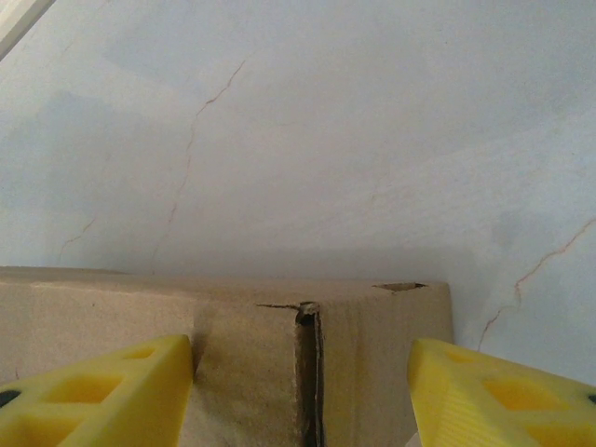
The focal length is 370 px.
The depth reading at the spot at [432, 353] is 8.1 cm.
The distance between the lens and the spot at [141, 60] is 35.1 cm.
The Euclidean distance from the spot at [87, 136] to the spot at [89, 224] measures 9.7 cm.
